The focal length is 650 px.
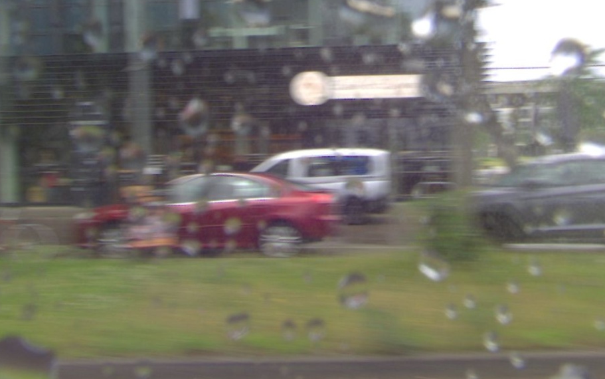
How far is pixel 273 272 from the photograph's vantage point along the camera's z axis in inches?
323

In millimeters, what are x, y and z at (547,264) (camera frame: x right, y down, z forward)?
(3135, 926, 8323)

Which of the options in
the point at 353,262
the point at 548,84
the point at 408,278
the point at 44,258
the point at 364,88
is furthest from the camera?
the point at 548,84

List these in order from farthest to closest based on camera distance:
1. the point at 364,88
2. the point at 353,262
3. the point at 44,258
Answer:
the point at 364,88, the point at 44,258, the point at 353,262

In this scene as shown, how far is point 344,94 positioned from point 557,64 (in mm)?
23455

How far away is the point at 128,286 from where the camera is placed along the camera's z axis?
7.21 meters

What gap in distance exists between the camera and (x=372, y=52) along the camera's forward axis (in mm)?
21538

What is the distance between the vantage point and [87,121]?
21745 millimetres

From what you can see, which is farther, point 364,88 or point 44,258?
point 364,88

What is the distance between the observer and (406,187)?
2614 centimetres

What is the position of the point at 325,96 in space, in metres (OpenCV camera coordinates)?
(0.73, -2.88, 20.99)

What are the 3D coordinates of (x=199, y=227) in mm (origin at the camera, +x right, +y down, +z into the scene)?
(-1673, 592, 10645)

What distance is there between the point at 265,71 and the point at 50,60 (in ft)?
24.5

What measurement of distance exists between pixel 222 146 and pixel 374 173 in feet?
56.0

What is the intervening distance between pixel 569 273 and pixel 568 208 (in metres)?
2.97

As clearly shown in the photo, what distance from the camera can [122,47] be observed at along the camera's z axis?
25.3 m

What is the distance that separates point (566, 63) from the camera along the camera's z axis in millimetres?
38938

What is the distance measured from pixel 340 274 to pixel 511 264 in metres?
2.08

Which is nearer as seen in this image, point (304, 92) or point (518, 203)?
point (518, 203)

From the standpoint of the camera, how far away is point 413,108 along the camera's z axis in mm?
21535

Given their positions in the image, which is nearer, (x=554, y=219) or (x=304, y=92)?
(x=554, y=219)

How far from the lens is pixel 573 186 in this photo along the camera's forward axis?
1050 centimetres

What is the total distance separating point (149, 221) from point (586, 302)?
571cm
